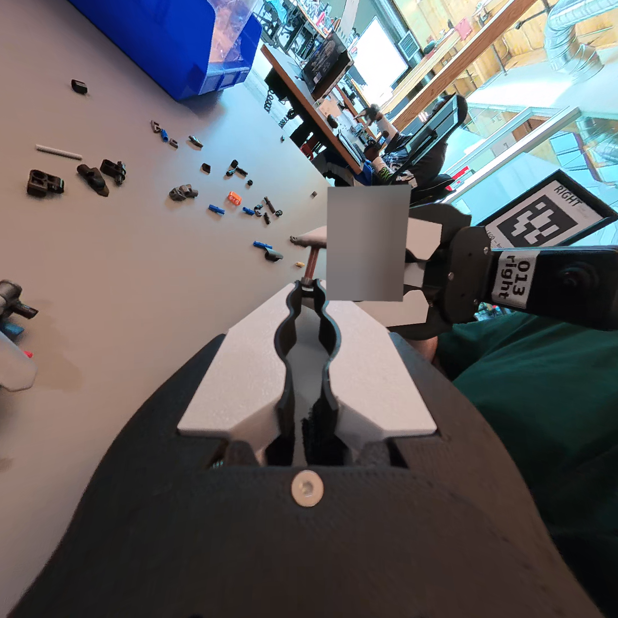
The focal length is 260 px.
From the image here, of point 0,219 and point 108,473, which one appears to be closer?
point 108,473

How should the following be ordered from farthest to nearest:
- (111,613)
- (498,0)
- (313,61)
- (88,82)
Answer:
(498,0)
(313,61)
(88,82)
(111,613)

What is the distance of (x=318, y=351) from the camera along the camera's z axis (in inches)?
10.95

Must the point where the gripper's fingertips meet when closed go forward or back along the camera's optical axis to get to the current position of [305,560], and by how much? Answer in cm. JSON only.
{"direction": "back", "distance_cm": 11.1}

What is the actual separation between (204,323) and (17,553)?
13.2 cm

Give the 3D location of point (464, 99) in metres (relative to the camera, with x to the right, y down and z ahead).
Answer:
(0.832, -1.120, 1.388)

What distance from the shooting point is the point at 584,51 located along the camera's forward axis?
9.936ft

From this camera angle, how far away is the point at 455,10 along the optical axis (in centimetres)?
435.2

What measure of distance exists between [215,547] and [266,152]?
0.505 meters

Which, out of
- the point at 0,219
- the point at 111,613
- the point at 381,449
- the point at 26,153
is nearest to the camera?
the point at 111,613

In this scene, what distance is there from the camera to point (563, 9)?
2633 mm

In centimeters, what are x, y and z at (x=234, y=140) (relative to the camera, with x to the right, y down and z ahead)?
(-10.9, -24.7, 38.0)

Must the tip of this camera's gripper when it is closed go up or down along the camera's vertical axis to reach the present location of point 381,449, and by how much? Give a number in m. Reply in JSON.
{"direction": "down", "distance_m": 0.047}

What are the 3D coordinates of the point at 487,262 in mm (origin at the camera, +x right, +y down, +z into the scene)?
(139, -36, 202)

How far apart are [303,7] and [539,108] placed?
162.10 inches

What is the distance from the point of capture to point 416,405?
69 millimetres

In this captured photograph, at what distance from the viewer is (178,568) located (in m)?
0.040

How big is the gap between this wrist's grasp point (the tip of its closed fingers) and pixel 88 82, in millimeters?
287

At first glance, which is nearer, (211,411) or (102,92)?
(211,411)

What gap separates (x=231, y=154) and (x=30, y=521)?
390 millimetres

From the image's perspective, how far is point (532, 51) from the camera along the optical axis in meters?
4.169

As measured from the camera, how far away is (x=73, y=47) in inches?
9.50

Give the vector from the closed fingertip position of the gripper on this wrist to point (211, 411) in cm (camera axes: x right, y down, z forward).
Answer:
(-2.5, 4.2, -8.4)

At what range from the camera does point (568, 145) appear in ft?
11.188

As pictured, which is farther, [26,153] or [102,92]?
[102,92]

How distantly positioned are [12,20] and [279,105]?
327.8 cm

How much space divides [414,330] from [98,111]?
0.321m
